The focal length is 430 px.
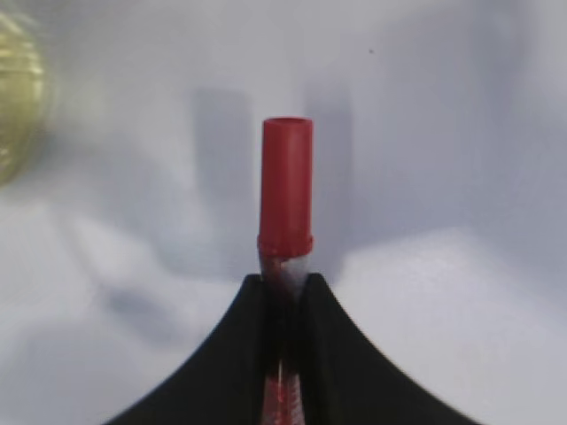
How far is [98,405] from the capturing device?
17.3 centimetres

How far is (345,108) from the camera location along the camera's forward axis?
124mm

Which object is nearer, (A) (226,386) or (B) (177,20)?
(A) (226,386)

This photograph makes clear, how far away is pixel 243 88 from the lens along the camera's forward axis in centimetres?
12.6

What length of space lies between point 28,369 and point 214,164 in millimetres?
118

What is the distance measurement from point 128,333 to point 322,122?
4.11 inches

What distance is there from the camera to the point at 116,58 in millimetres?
128

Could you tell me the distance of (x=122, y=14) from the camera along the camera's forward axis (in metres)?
0.12

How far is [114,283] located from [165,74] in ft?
0.25

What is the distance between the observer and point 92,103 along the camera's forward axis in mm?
134

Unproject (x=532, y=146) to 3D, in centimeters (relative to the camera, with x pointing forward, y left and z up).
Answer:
(12.0, -6.8, 1.4)

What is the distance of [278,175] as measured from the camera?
0.325ft

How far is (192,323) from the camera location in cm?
15.5

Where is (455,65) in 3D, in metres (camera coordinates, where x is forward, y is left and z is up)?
(0.116, -0.045, 0.034)

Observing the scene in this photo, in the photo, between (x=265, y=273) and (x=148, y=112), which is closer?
(x=265, y=273)

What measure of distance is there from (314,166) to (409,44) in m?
0.04

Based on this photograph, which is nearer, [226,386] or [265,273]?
[226,386]
